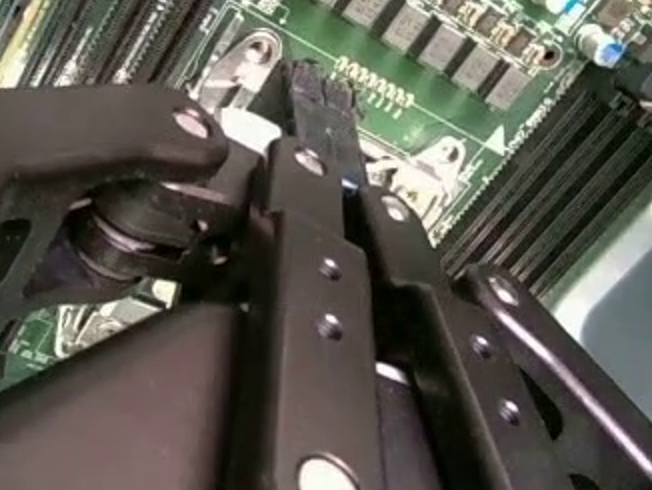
(1) Distance of pixel (121, 261) from the lens, in centimeters?
Solution: About 10.9 centimeters.
(2) distance from camera to pixel (507, 291), in centimeters?
Solution: Roughly 12.7 centimeters from the viewpoint.
(3) So which is further, pixel (363, 359) or pixel (147, 109)?
Solution: It's pixel (147, 109).
(4) Pixel (121, 261) is how far from pixel (507, 291), in centimeters?
Solution: About 6.0 centimeters, straight-line.
(5) Need to know how much deeper pixel (289, 47) is than pixel (239, 353). (in centimeters)
Solution: Looks like 8.9 centimeters.
(6) Tell me the distance between the camera and pixel (341, 249). (in centimeters)
Solution: It's roughly 10.3 centimeters from the lens.
(7) Distance of pixel (341, 249) relative to pixel (147, 109), in centimeters?
Solution: Approximately 3.4 centimeters.
